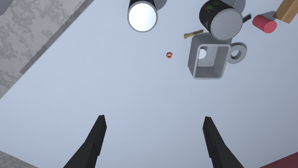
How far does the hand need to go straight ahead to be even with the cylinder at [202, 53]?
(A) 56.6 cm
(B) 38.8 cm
(B)
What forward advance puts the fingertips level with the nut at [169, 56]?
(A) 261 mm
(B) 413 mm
(B)
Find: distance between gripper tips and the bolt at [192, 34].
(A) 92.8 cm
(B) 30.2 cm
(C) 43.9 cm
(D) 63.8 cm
(C)
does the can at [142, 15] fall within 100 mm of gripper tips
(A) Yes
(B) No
(B)
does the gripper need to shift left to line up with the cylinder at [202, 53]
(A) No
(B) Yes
(A)
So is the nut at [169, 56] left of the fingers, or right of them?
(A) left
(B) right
(B)
